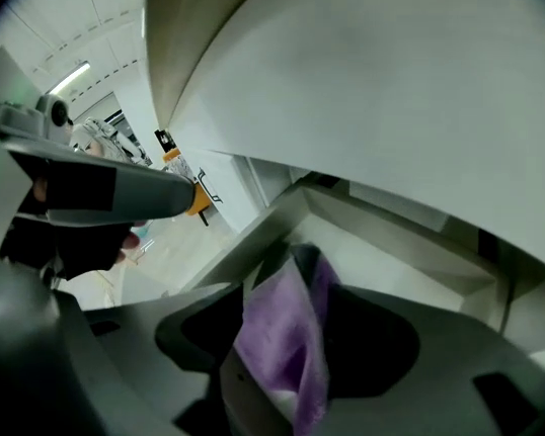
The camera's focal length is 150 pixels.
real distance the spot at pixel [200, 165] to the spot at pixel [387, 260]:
17.3 inches
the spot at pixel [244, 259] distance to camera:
7.7 inches
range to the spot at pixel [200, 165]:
14.8 inches
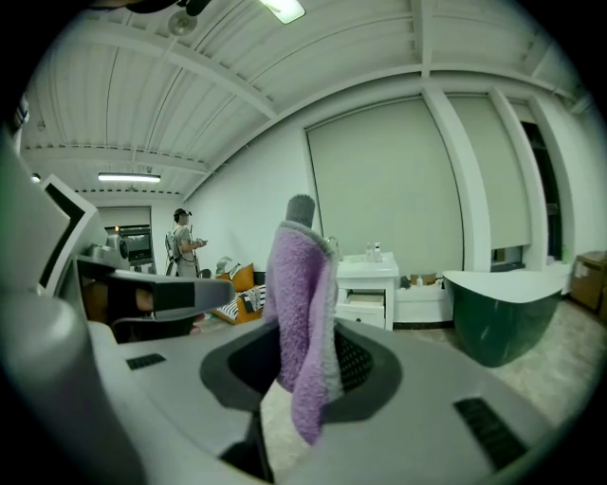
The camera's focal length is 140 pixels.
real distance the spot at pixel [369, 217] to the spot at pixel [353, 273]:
32.0 inches
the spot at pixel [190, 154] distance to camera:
76.8 inches
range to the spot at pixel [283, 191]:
68.6 inches
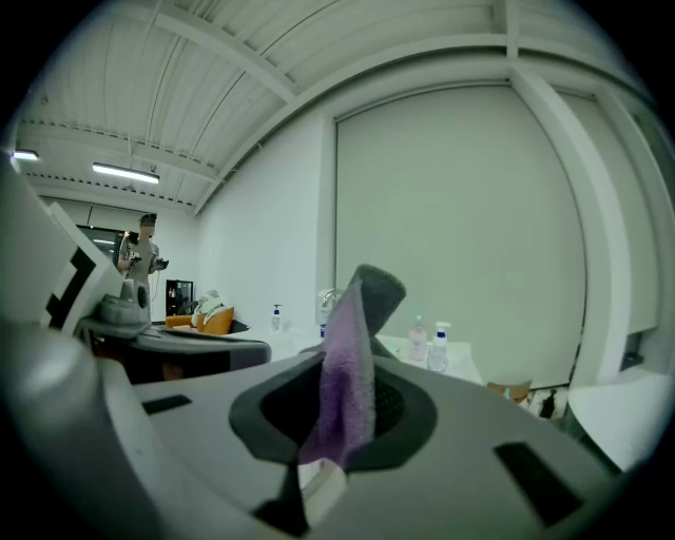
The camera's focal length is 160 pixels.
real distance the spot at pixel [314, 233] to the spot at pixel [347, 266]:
11.4 inches
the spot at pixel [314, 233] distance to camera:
37.2 inches
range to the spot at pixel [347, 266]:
39.9 inches
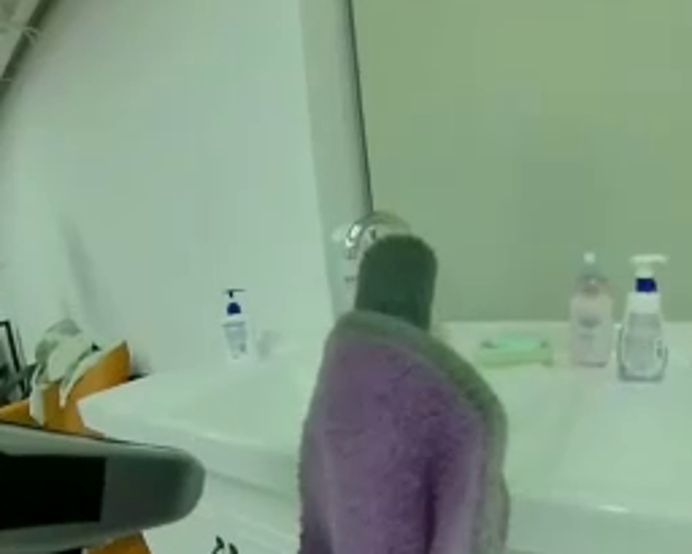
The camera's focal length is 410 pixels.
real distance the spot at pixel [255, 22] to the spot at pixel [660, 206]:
40.8 inches
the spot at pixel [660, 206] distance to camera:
26.8 inches
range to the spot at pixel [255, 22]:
40.4 inches
